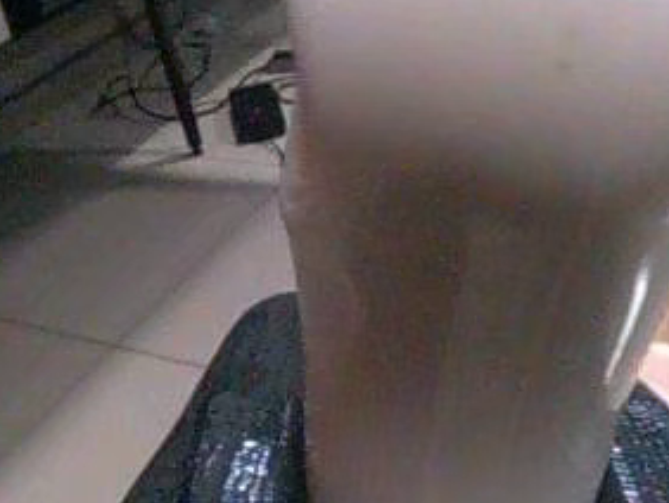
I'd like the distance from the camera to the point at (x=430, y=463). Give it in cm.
5.7 centimetres
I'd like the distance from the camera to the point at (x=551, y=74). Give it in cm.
5.9 centimetres
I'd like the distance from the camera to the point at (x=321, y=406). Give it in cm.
5.9 centimetres
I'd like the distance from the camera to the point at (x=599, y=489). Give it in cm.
6.6 centimetres
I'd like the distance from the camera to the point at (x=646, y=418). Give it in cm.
7.4 centimetres
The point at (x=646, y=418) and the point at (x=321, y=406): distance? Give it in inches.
1.2 inches
